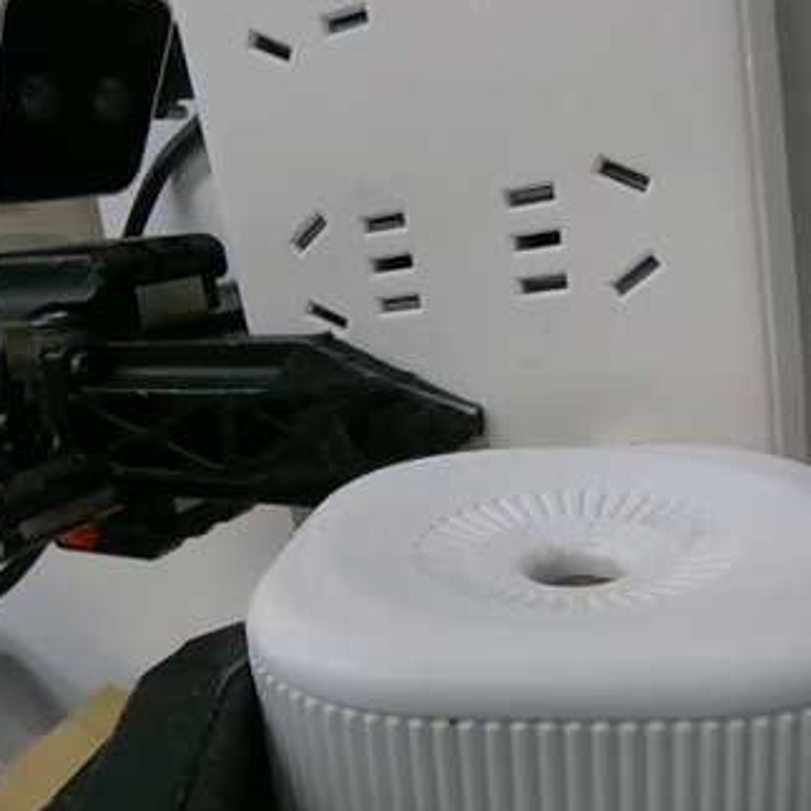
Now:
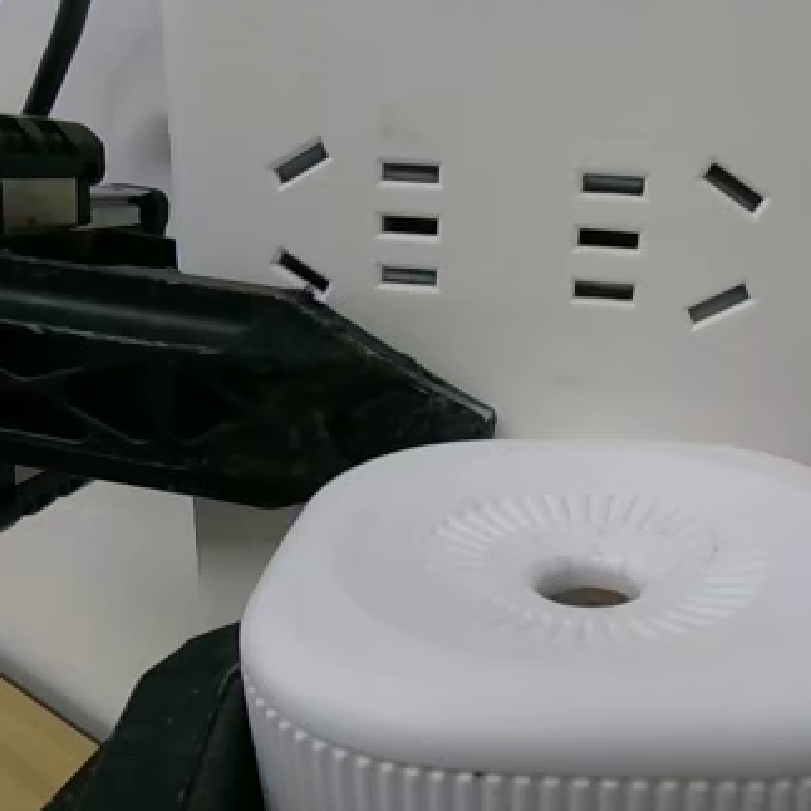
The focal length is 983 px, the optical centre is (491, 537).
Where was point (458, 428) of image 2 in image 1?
moved
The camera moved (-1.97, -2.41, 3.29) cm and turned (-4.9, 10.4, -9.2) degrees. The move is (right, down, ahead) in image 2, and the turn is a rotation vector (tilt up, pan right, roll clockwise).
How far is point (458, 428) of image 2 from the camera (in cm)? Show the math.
Same point in image 1: it moved, so can't triangulate
Depth ~ 11.1 cm
